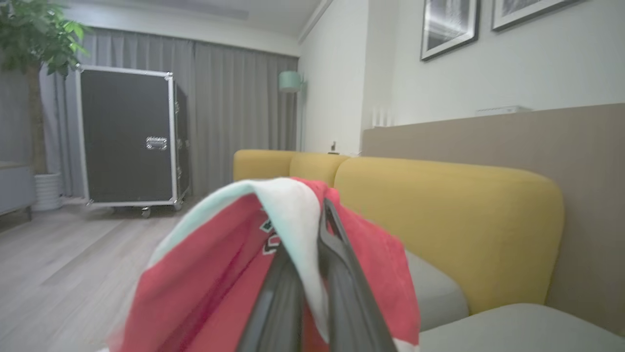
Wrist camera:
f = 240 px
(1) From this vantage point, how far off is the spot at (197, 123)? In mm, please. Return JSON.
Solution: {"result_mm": 3145}
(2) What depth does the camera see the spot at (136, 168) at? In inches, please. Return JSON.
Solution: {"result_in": 80.5}
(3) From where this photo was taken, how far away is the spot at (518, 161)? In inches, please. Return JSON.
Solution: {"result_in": 34.4}
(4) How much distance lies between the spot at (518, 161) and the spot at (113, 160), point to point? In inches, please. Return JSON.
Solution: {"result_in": 106.5}
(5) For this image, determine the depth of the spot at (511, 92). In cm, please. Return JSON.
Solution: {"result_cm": 112.5}
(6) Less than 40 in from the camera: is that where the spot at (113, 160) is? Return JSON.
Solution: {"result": false}
